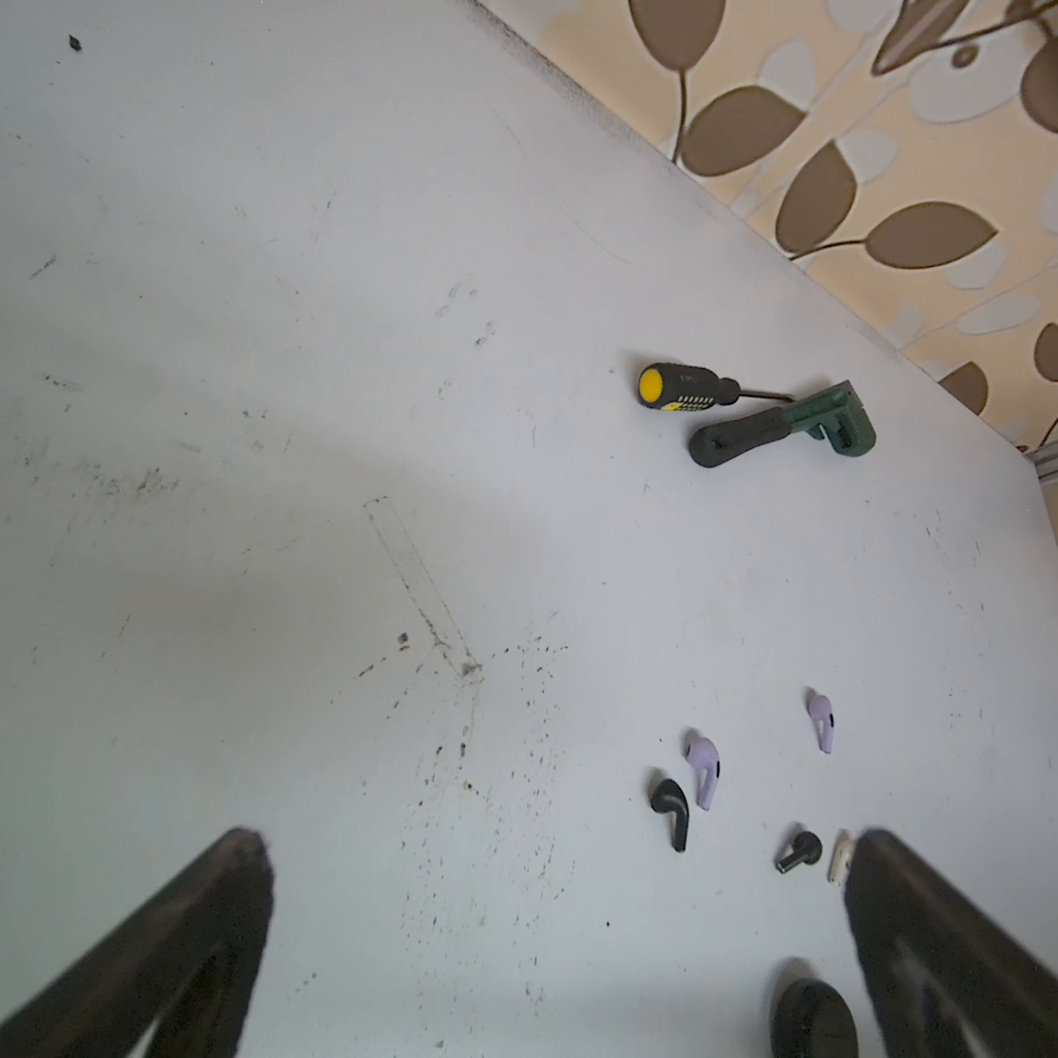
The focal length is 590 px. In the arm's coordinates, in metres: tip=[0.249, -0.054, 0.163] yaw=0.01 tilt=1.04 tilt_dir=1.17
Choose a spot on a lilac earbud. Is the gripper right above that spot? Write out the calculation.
Lilac earbud: at (700, 755)
Going straight down, the gripper lands at: (313, 849)
Offset right in the picture ≈ 0.184 m
Offset up in the picture ≈ 0.037 m
Picture right, in the arm's axes = (cos(yaw), sin(yaw)) = (cos(0.01), sin(0.01)) = (1.000, 0.010)
Picture up, in the arm's axes = (-sin(yaw), cos(yaw)) = (-0.010, 1.000)
Move = offset right × picture right + offset up × picture up = 0.184 × (1.000, 0.010) + 0.037 × (-0.010, 1.000) = (0.184, 0.039) m
Target = tip + move = (0.249, -0.054) + (0.184, 0.039) = (0.433, -0.015) m
Distance to move = √(0.184² + 0.039²) = 0.188 m
Lined up (within 0.02 m)? 0.188 ≥ 0.02, so no
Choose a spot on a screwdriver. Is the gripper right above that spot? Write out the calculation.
Screwdriver: at (677, 387)
Going straight down, the gripper lands at: (313, 849)
Offset right in the picture ≈ 0.170 m
Offset up in the picture ≈ 0.237 m
Picture right, in the arm's axes = (cos(yaw), sin(yaw)) = (cos(0.01), sin(0.01)) = (1.000, 0.010)
Picture up, in the arm's axes = (-sin(yaw), cos(yaw)) = (-0.010, 1.000)
Move = offset right × picture right + offset up × picture up = 0.170 × (1.000, 0.010) + 0.237 × (-0.010, 1.000) = (0.168, 0.239) m
Target = tip + move = (0.249, -0.054) + (0.168, 0.239) = (0.417, 0.185) m
Distance to move = √(0.168² + 0.239²) = 0.292 m
Lined up (within 0.02 m)? 0.292 ≥ 0.02, so no
